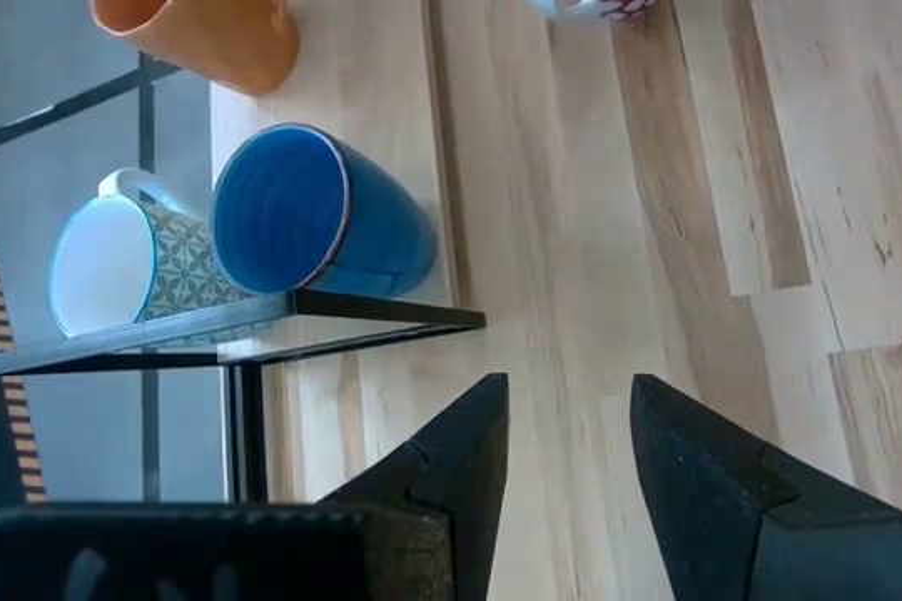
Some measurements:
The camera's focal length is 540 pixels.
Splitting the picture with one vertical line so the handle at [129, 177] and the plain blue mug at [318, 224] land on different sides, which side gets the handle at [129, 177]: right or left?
left
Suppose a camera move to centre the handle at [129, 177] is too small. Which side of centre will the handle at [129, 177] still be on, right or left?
left
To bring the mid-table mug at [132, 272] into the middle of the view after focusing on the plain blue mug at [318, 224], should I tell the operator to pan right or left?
left
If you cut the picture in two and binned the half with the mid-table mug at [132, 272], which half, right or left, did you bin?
left
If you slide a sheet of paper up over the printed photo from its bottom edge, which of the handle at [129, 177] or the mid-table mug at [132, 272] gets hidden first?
the mid-table mug
